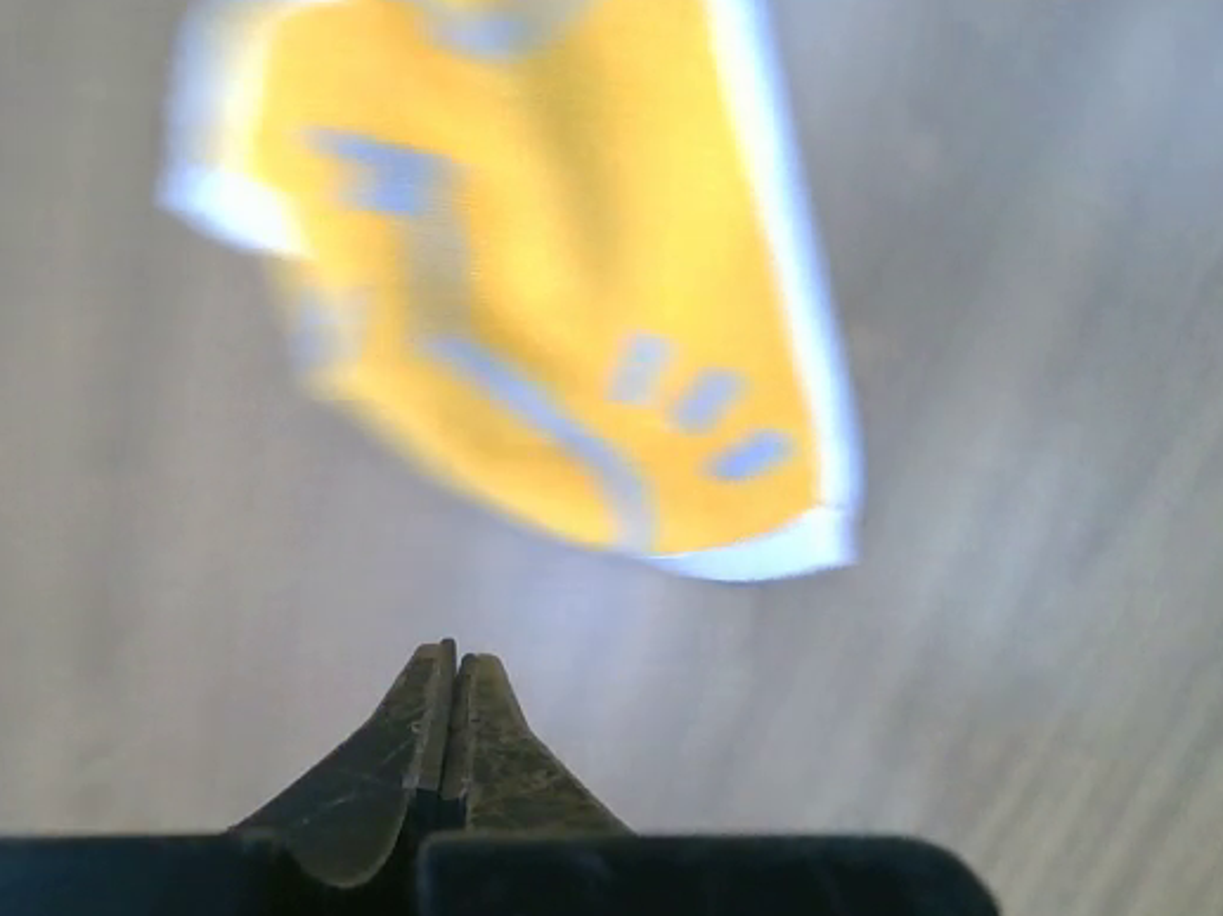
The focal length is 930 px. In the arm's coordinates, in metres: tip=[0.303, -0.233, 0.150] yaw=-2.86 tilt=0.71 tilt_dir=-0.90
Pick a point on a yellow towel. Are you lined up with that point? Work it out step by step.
Yellow towel: pixel (523, 197)
Where the gripper would land if lowered vertically: (617, 516)
Gap right in the image ≈ -0.025 m
Gap up in the image ≈ 0.089 m
Image right, in the arm's axes = (cos(yaw), sin(yaw)) = (cos(-2.86), sin(-2.86)) = (-0.961, -0.278)
Image up, in the arm's axes = (-sin(yaw), cos(yaw)) = (0.278, -0.961)
Move = gap right × image right + gap up × image up = -0.025 × (-0.961, -0.278) + 0.089 × (0.278, -0.961) = (0.049, -0.079) m
Target = tip + move = (0.303, -0.233) + (0.049, -0.079) = (0.352, -0.312) m
Distance to move = √(0.049² + (-0.079)²) = 0.093 m
Lined up (within 0.02 m)? 0.093 ≥ 0.02, so no
